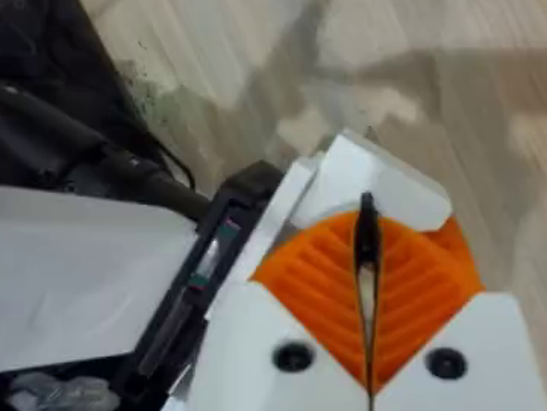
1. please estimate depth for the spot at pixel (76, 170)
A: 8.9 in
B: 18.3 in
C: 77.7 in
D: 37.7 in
A: 8.9 in
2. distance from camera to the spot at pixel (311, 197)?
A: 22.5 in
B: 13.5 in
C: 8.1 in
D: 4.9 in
C: 8.1 in
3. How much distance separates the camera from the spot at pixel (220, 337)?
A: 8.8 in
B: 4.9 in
B: 4.9 in
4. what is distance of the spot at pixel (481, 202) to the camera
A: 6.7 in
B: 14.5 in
B: 14.5 in
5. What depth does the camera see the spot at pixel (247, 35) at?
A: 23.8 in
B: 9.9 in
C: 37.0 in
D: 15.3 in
D: 15.3 in
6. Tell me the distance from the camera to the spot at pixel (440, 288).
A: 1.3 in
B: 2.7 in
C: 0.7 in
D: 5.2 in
D: 5.2 in
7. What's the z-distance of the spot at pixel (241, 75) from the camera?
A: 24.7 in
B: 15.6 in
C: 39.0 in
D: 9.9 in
B: 15.6 in
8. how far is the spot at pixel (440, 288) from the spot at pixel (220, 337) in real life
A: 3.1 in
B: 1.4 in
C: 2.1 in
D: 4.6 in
C: 2.1 in
